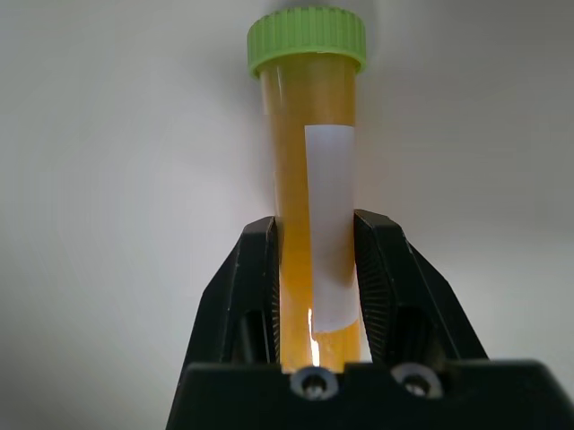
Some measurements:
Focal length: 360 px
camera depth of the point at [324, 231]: 4 in
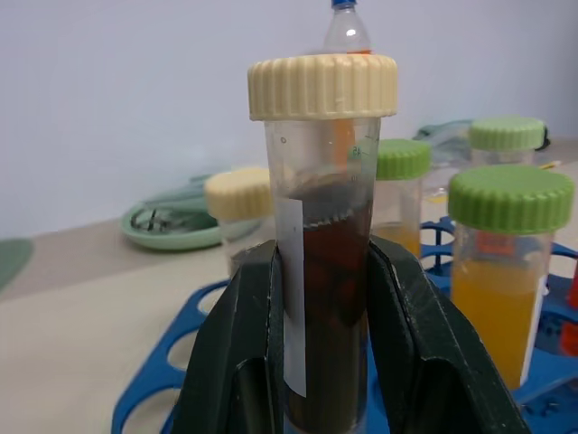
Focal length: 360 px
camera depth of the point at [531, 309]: 5 in
